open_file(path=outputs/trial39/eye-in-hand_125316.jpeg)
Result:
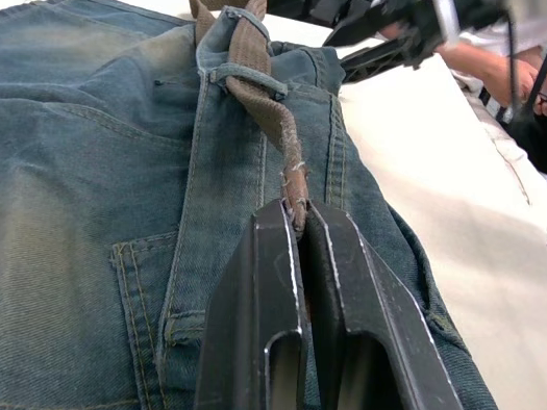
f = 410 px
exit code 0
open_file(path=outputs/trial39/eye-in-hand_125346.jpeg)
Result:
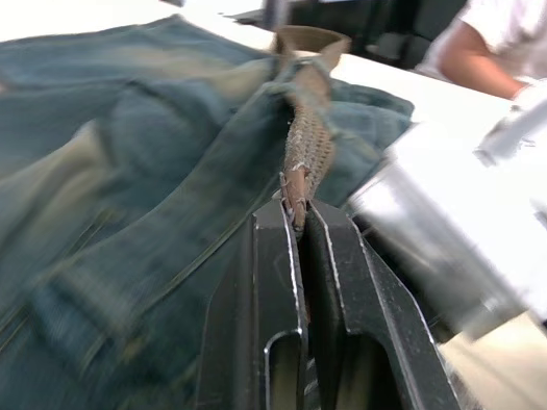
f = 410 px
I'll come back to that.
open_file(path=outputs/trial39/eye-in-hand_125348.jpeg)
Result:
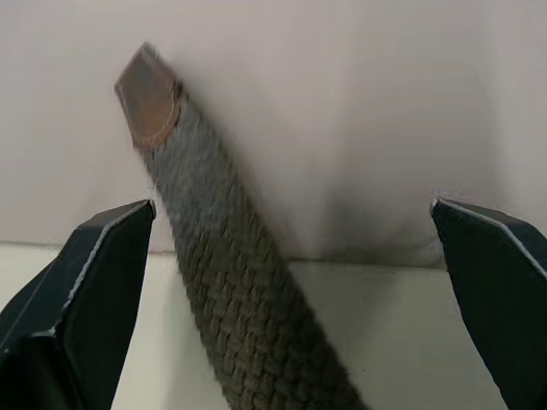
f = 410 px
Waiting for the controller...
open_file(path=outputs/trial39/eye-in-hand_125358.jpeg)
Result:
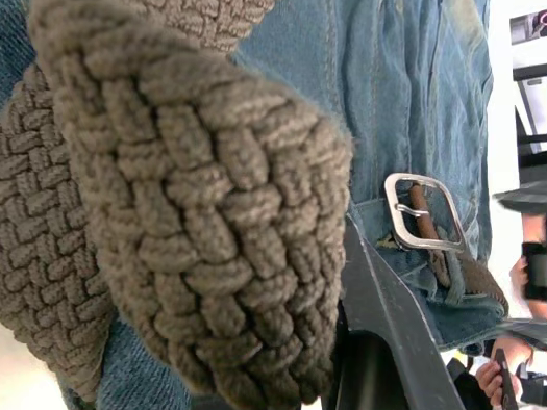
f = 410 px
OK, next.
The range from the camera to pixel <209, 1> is 9.1 cm.
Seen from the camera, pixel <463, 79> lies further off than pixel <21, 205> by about 28.4 cm.
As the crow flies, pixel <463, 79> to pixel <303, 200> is 36.9 cm.
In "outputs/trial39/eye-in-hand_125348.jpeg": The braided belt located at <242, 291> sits 9.0 cm from the camera.
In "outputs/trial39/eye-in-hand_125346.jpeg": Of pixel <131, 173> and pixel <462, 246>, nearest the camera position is pixel <462, 246>.
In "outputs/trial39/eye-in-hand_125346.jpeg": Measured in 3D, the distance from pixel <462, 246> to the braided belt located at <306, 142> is 4.6 cm.
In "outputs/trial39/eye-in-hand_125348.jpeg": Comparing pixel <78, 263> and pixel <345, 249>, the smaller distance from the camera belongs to pixel <78, 263>.
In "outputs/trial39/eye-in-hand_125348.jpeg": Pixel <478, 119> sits 12.9 cm from the camera.
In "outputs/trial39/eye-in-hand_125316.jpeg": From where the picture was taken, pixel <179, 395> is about 14.6 cm away.
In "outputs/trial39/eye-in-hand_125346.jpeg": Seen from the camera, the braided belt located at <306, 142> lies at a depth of 11.0 cm.
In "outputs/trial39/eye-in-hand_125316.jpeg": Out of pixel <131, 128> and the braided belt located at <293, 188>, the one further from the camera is pixel <131, 128>.
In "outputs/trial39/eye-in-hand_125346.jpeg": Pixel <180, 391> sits 15.3 cm from the camera.
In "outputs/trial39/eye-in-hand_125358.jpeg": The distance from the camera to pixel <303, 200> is 5.6 cm.
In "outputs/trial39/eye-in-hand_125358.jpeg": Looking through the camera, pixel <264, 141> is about 5.3 cm away.
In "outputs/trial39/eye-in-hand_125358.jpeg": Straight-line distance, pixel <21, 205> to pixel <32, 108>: 2.0 cm.
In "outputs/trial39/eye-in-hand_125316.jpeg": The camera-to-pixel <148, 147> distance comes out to 24.9 cm.
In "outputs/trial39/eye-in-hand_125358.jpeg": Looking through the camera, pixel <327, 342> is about 6.1 cm away.
